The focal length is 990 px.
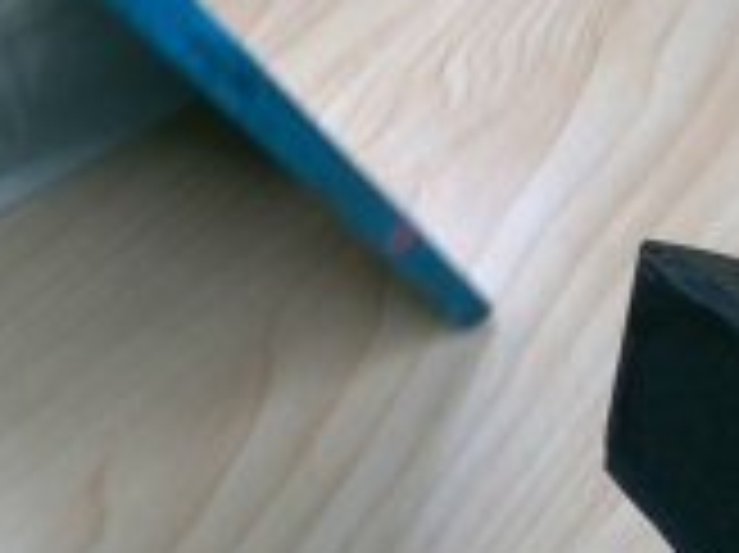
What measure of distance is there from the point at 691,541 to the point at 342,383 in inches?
5.24

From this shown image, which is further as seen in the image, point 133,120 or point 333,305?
point 133,120

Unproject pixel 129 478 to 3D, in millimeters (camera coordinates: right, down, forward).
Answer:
(-53, 44, 209)

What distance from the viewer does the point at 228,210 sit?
261 millimetres

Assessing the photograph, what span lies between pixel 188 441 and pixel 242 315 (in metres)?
0.037

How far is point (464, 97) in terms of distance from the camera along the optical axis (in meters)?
0.286

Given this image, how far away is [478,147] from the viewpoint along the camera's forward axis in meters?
0.273

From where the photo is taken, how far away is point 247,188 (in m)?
0.266

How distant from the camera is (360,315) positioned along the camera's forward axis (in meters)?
0.237

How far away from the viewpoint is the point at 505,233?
25.3 cm

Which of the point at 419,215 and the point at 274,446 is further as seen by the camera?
the point at 419,215

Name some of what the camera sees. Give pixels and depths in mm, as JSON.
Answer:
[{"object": "metal rack plate", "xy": [11, 79], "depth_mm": 298}]

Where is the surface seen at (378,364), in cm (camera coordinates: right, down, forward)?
(0.1, 2.0, 22.8)

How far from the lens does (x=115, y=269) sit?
0.815ft

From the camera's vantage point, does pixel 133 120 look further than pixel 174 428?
Yes

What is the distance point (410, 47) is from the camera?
302 mm

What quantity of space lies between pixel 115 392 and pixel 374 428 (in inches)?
2.38

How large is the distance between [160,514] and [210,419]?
1.00 inches
